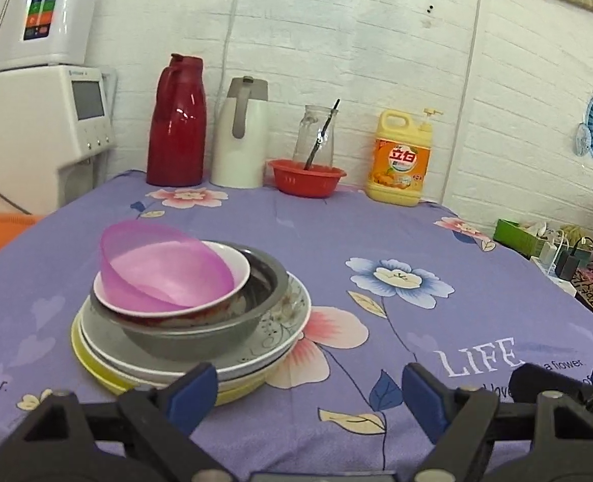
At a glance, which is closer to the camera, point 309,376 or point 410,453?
point 410,453

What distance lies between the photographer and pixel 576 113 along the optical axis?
100.2 centimetres

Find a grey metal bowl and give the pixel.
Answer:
(212, 333)

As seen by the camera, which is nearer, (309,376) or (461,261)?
(309,376)

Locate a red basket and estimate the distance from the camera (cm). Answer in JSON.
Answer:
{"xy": [306, 176], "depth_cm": 82.1}

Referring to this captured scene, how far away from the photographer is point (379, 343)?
33.0 cm

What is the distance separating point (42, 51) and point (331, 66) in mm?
720

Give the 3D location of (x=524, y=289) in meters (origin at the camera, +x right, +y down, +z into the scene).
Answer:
(0.343, 0.068, 0.498)

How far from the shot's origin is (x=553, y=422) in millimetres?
65

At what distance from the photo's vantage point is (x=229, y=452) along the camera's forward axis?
19.3cm

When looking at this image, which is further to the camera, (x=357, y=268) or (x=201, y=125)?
(x=201, y=125)

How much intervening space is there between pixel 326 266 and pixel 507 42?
3.219 feet

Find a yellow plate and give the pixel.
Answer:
(95, 372)

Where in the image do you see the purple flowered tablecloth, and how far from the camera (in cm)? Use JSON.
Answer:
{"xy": [416, 224], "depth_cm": 76.1}

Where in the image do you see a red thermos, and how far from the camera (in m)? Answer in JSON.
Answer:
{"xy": [176, 122], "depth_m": 0.785}

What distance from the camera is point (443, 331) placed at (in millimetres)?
363

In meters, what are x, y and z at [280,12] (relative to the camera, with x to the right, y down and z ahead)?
(-0.051, -0.595, 0.860)

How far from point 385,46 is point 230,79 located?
0.42m

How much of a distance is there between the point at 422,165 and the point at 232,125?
1.559 feet

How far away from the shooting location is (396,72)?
938mm

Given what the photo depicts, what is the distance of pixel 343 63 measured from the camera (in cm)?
92.2

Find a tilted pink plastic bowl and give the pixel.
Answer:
(161, 267)

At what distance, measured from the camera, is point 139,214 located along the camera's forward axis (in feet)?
1.90
